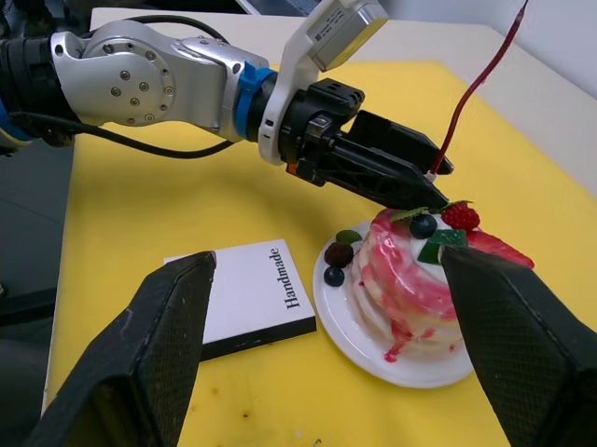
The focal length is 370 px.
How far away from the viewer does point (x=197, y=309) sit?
Approx. 3.5 in.

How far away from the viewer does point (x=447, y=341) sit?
Approx. 7.9 in.

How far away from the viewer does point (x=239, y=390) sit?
Approx. 8.1 in.

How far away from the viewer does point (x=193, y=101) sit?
Approx. 9.5 in.

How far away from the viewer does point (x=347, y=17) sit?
Approx. 7.4 in.

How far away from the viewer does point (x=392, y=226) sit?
Approx. 8.0 in.

